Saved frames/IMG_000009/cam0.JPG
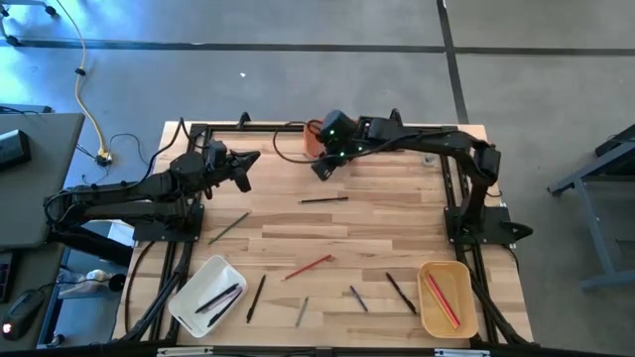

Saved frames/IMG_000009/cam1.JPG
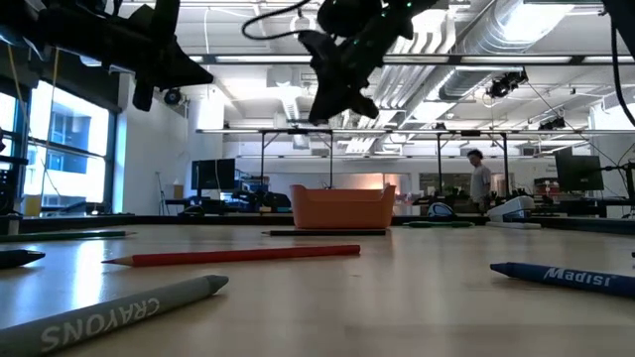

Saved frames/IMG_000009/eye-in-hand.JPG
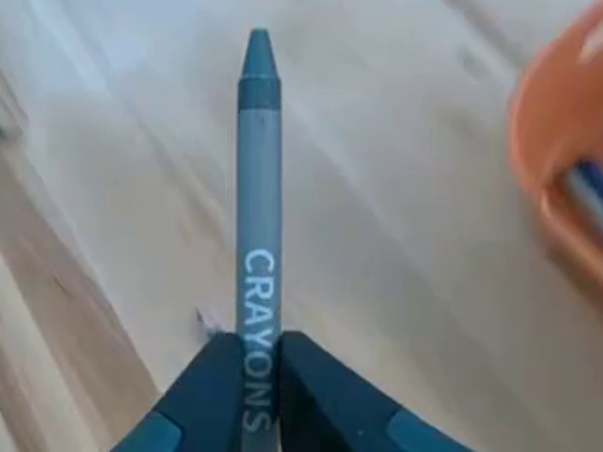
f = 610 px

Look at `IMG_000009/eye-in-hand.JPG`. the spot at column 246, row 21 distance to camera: 0.323 m
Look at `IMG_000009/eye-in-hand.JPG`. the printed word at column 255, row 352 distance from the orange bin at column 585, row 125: 0.223 m
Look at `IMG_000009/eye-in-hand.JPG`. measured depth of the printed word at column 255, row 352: 0.097 m
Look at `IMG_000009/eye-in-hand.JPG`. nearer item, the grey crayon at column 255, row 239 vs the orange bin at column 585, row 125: the grey crayon
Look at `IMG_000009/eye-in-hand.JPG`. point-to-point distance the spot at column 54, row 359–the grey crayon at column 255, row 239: 0.249 m
